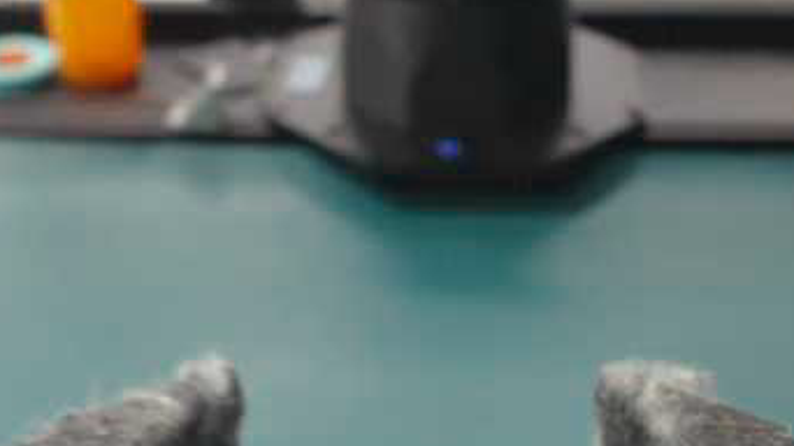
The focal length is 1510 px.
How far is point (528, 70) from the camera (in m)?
0.777
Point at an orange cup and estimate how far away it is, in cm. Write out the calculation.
Location: (94, 15)
Opposite edges: (47, 24), (142, 24)
Apparent size = 142 - 47 = 95 px
Physical size ≈ 5.6 cm
Distance from the camera = focal length · physical size / apparent size = 1510 · 5.6 / 95 = 89.0 cm
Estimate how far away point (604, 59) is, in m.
0.870
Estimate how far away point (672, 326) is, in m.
0.679
